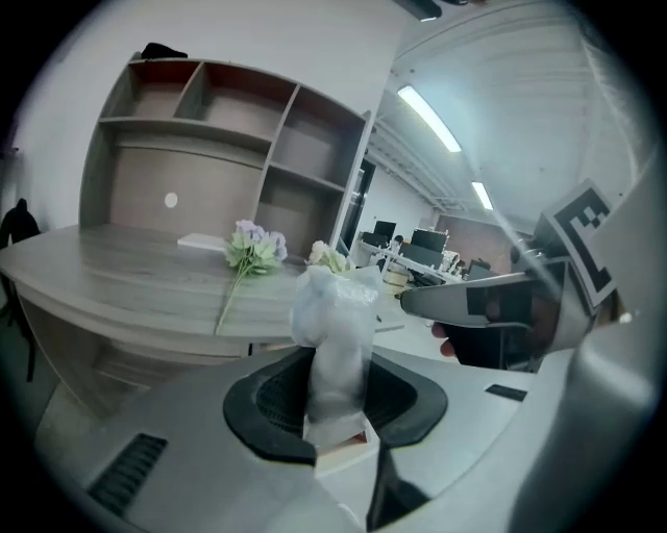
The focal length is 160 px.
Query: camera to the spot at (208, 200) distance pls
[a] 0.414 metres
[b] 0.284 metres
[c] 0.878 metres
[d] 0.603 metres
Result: a
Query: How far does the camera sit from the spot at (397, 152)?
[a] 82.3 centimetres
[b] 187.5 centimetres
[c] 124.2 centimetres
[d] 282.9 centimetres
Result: d
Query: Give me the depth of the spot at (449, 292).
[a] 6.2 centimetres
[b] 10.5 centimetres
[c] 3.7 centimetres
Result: b
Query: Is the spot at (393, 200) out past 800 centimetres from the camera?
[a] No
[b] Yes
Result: a
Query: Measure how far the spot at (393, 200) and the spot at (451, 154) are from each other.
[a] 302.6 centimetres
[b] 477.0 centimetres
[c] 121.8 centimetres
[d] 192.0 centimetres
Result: d
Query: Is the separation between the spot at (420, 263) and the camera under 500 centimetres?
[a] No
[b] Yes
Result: b
